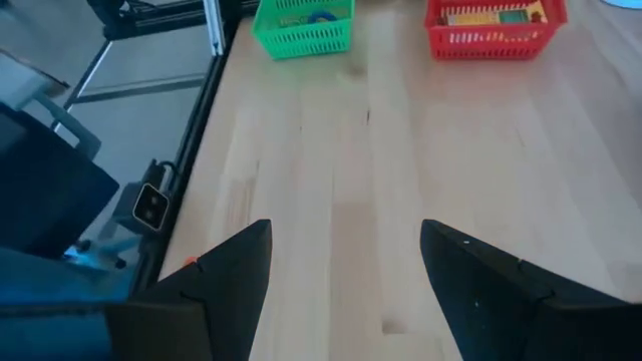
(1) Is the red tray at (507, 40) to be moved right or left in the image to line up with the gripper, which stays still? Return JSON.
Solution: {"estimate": "left"}
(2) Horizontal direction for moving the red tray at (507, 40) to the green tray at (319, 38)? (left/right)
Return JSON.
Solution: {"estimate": "left"}
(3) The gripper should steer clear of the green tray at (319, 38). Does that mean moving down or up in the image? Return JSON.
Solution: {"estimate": "down"}
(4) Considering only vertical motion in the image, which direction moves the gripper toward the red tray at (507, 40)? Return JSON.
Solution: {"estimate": "up"}
